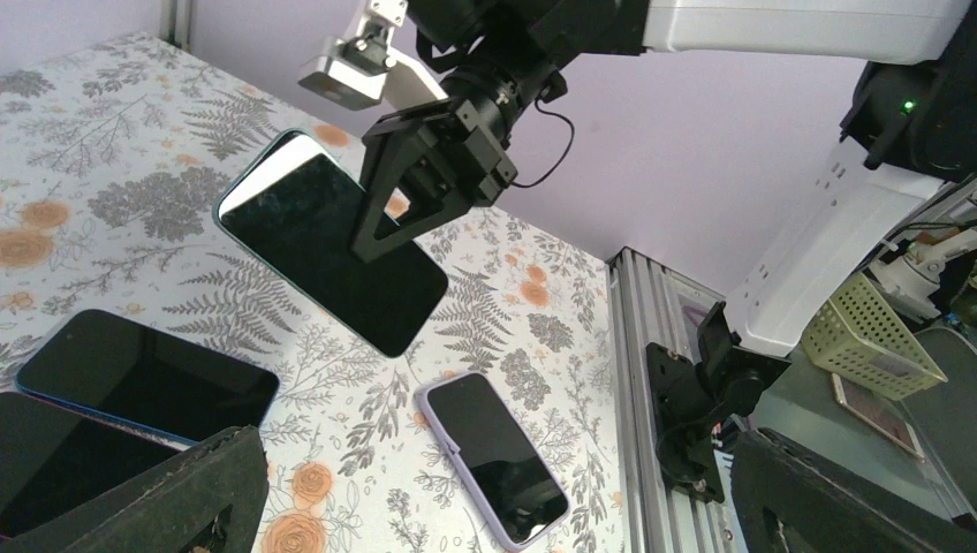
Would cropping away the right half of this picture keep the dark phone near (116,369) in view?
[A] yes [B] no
A
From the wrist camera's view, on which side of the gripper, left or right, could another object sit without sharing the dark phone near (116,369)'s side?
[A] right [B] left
A
